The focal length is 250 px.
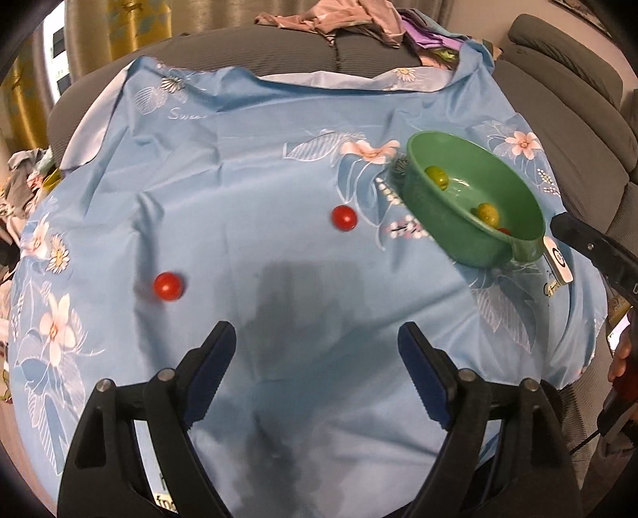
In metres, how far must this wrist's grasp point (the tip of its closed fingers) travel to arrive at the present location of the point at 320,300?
0.09

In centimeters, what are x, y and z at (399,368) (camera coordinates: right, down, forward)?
(5.7, 7.8, 15.9)

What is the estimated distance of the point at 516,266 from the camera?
0.840ft

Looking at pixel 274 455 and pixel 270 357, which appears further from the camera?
pixel 270 357

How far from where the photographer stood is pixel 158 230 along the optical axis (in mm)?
239

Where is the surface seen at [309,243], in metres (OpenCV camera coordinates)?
(-0.011, -0.018, 0.251)

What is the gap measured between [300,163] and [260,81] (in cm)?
30.8

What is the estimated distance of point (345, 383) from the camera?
157 mm

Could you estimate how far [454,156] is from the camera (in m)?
0.31

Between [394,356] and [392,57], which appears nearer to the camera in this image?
[394,356]

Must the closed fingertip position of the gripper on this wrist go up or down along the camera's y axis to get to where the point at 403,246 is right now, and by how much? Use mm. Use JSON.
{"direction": "up", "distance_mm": 49}

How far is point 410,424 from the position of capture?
0.15m

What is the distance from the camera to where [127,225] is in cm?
20.0

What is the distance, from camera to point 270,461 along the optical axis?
0.13 m

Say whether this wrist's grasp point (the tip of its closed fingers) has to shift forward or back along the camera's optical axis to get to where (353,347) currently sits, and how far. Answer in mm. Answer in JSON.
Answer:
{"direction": "forward", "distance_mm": 48}

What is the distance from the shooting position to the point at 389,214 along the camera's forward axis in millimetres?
253

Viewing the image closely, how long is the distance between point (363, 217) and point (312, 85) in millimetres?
414

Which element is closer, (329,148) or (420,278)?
(420,278)

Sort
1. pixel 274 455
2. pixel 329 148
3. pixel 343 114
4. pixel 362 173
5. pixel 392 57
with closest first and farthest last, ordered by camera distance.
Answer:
pixel 274 455 < pixel 362 173 < pixel 329 148 < pixel 343 114 < pixel 392 57

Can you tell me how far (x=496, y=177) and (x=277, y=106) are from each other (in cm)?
44.6

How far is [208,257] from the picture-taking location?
0.757ft

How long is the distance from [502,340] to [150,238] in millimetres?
399

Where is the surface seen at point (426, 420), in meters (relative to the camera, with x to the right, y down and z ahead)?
(0.087, 0.131, 0.156)

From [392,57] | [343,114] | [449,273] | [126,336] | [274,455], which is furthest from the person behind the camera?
[392,57]

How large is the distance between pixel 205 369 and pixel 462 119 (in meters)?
0.80

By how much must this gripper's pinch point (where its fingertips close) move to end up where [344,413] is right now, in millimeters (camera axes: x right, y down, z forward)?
(17, 73, 17)

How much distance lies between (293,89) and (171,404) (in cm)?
60.4
